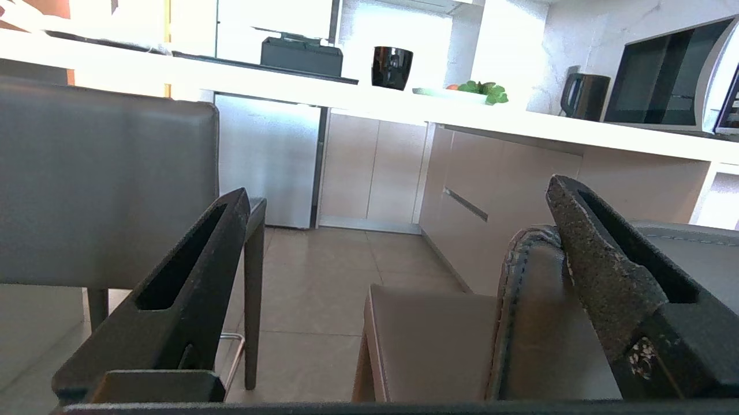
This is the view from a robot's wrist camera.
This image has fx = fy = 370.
Prompt: How much distance separates the camera from the point at (124, 111)?
Response: about 43.2 cm

Prompt: Please identify which of the point at (318, 247) and the point at (103, 193) is nearest the camera.
Response: the point at (103, 193)

Prompt: Say whether the point at (238, 388) sits closer to the lens than the point at (40, 89) does.
Response: no

